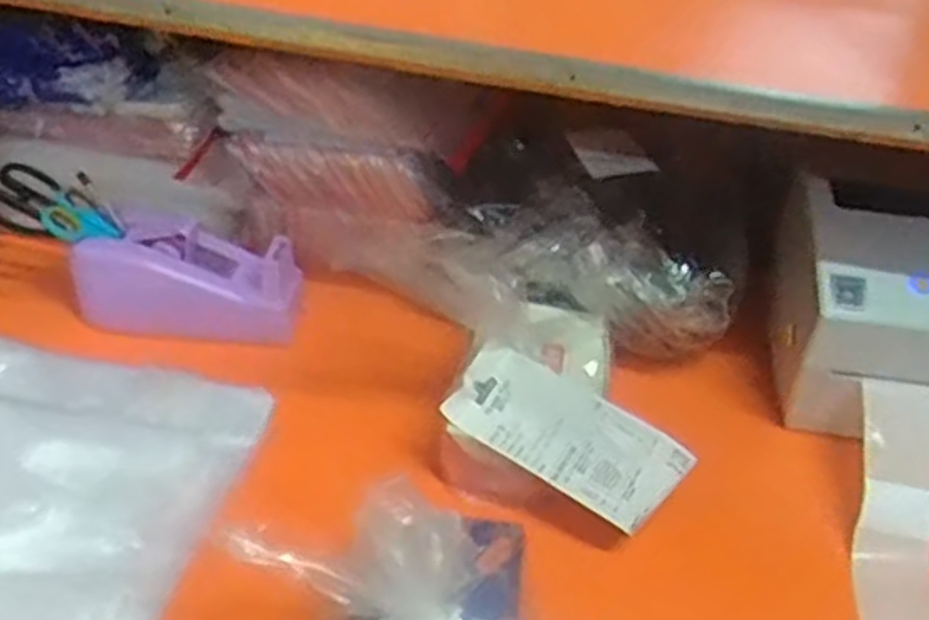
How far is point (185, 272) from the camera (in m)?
0.833
